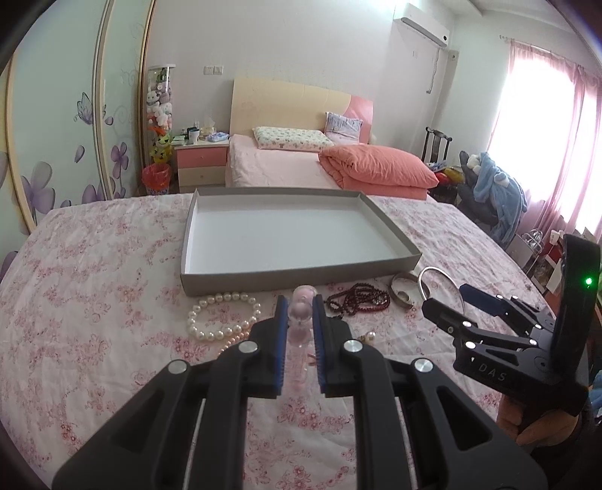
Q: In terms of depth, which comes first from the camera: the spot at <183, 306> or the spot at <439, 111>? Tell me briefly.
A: The spot at <183, 306>, I think.
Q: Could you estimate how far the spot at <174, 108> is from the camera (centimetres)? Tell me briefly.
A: The depth is 165 centimeters.
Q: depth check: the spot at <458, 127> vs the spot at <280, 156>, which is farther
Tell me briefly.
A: The spot at <458, 127>, I'd say.
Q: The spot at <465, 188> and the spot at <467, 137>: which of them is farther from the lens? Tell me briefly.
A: The spot at <467, 137> is the more distant one.
